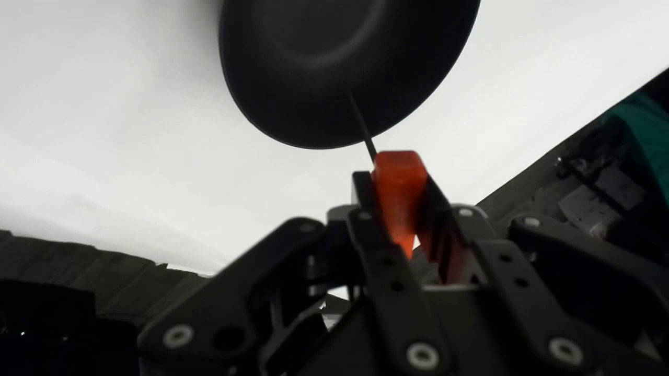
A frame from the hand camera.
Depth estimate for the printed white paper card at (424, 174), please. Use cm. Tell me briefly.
I can't spot any printed white paper card.
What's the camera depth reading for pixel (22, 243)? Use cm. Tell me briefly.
In camera coordinates, pixel (22, 243) has a depth of 143.6 centimetres.
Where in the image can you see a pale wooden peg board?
I can't tell, because I don't see any pale wooden peg board.
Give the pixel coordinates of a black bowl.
(313, 78)
